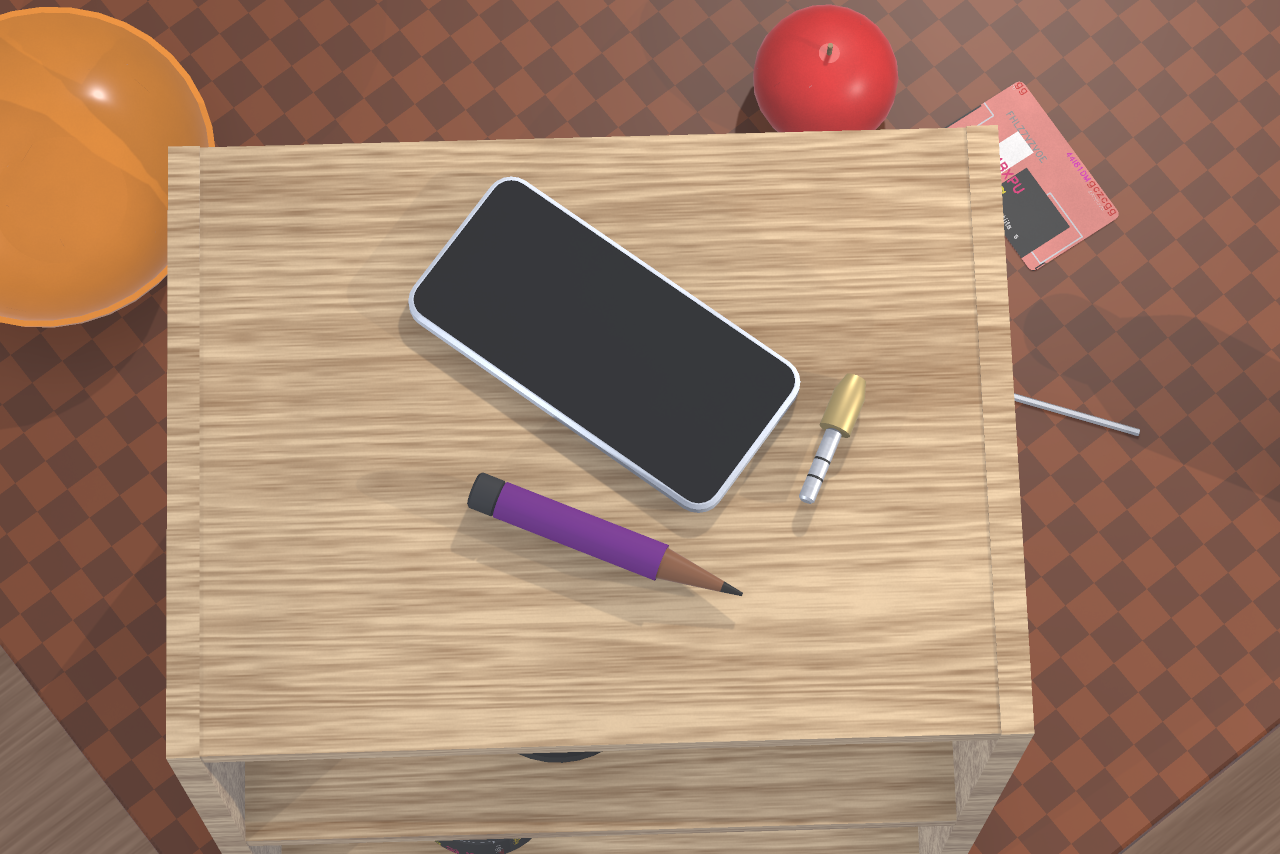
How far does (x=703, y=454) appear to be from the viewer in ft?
4.72

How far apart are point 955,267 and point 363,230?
229mm

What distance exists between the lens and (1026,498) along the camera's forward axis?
184.3 cm

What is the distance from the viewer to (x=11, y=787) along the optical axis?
8.017ft

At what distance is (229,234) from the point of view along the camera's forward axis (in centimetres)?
146.9

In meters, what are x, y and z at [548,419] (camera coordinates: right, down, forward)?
(-0.035, -0.003, 1.450)

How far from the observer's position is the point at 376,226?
1.47 m

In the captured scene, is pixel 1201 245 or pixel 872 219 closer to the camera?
pixel 872 219

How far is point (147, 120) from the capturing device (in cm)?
187.5

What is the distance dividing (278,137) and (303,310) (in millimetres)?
443

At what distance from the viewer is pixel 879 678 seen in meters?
1.42

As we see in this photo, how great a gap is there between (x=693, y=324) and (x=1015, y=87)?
49.5cm

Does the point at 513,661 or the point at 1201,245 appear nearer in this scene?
the point at 513,661

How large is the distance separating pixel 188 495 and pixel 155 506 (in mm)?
403

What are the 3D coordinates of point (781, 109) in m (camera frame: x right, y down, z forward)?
(0.069, -0.154, 1.845)

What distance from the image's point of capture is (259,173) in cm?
147.6

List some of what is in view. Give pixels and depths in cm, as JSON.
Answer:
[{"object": "phone", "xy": [604, 344], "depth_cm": 144.9}, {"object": "marker", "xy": [588, 534], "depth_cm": 142.3}]
